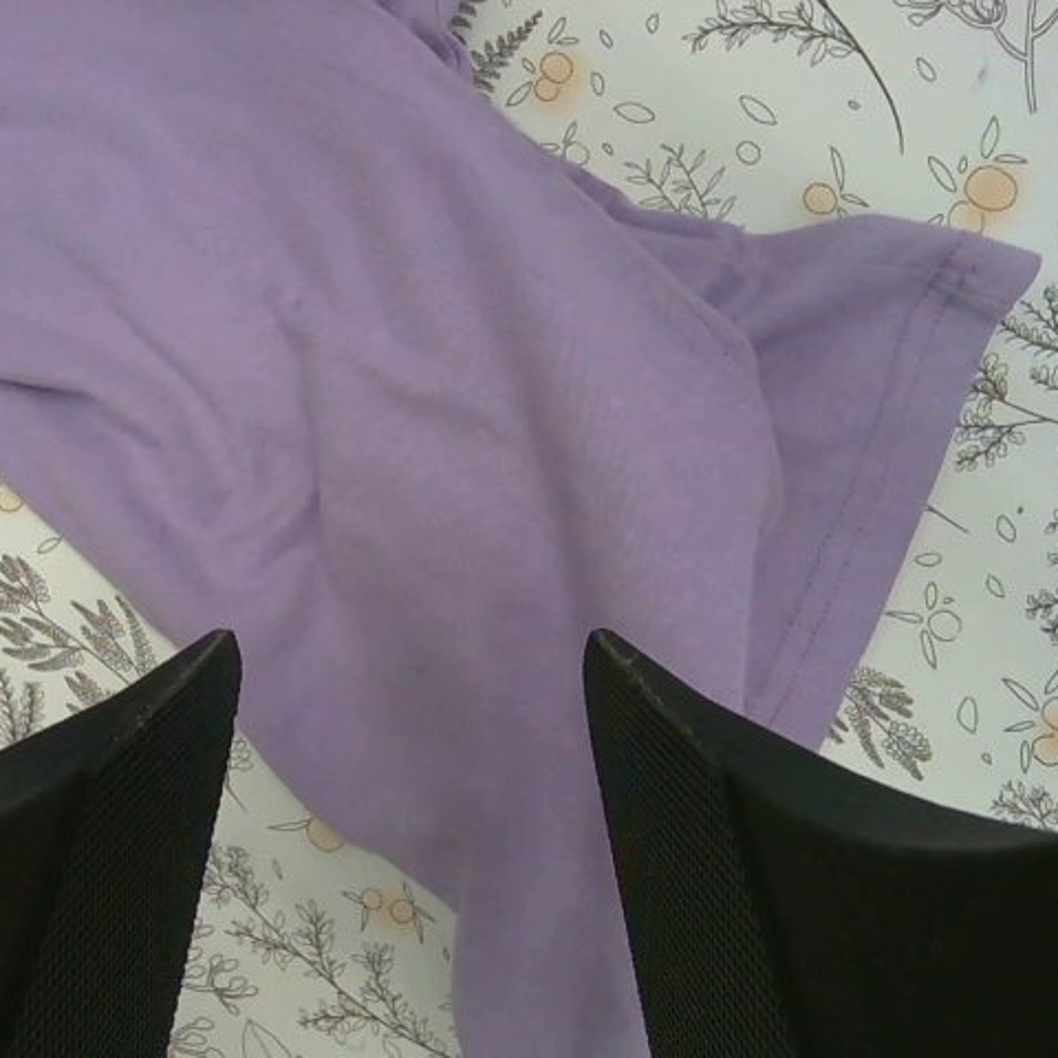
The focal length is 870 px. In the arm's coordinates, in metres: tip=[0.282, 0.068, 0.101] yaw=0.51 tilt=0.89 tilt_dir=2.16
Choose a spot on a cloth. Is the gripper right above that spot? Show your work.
Cloth: at (223, 270)
Where the gripper would land: (447, 613)
Error right in the picture ≈ -0.062 m
Error up in the picture ≈ 0.096 m
Picture right, in the arm's axes = (cos(yaw), sin(yaw)) = (cos(0.51), sin(0.51)) = (0.873, 0.488)
Picture up, in the arm's axes = (-sin(yaw), cos(yaw)) = (-0.488, 0.873)
Move = error right × picture right + error up × picture up = -0.062 × (0.873, 0.488) + 0.096 × (-0.488, 0.873) = (-0.101, 0.054) m
Goal = tip + move = (0.282, 0.068) + (-0.101, 0.054) = (0.181, 0.122) m
Distance to move = √((-0.101)² + 0.054²) = 0.115 m
Lined up (within 0.02 m)? 0.115 ≥ 0.02, so no
